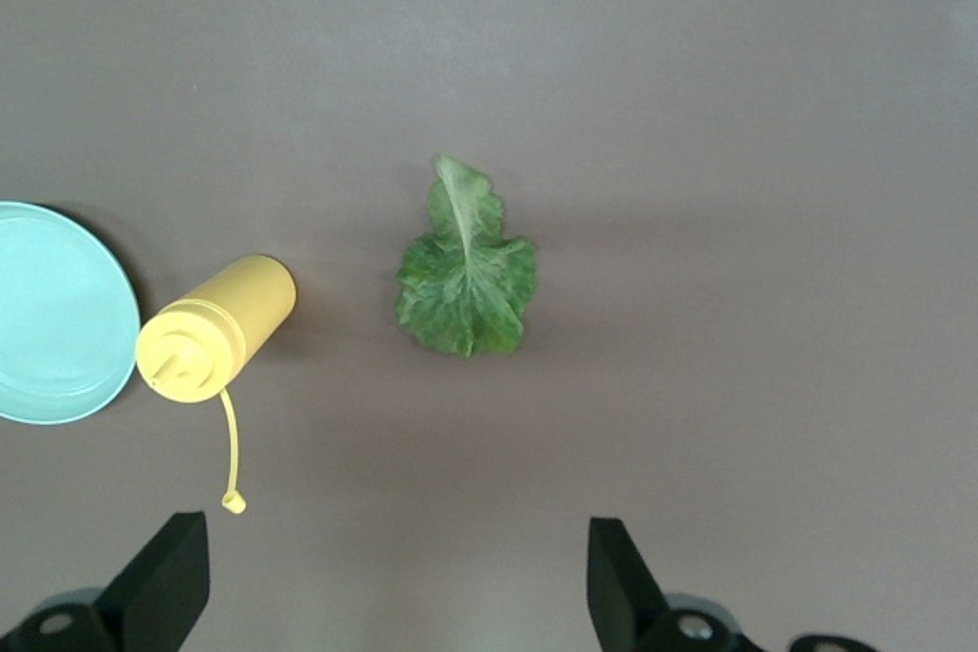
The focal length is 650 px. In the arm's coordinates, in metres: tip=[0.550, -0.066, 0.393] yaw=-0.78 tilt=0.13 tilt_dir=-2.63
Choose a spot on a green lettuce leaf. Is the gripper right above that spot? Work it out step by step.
Green lettuce leaf: at (467, 271)
Where the gripper would land: (445, 257)
Error right in the picture: about 0.018 m
Error up in the picture: about -0.011 m
Picture right, in the arm's axes = (cos(yaw), sin(yaw)) = (cos(-0.78), sin(-0.78)) = (0.711, -0.703)
Picture up, in the arm's axes = (-sin(yaw), cos(yaw)) = (0.703, 0.711)
Move = error right * picture right + error up * picture up = 0.018 * (0.711, -0.703) + (-0.011) * (0.703, 0.711) = (0.005, -0.020) m
Target = tip + move = (0.550, -0.066) + (0.005, -0.020) = (0.555, -0.086) m
Distance to move = sqrt(0.005^2 + (-0.020)^2) = 0.021 m
Lined up (within 0.02 m)? 0.021 >= 0.02, so no
